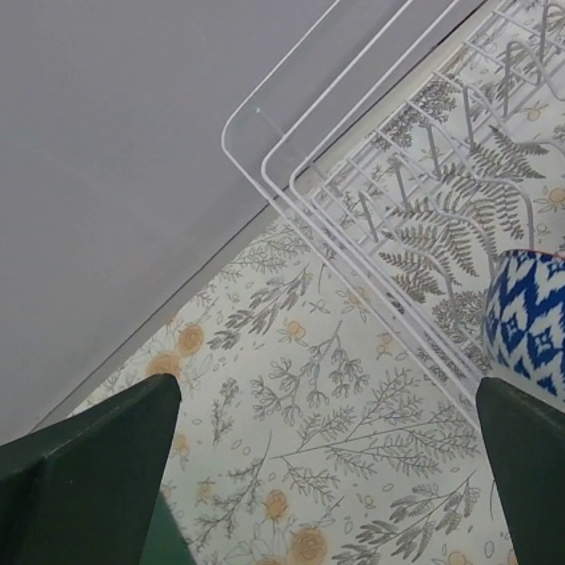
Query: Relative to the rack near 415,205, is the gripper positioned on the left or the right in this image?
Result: left
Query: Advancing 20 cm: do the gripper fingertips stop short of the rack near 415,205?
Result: yes
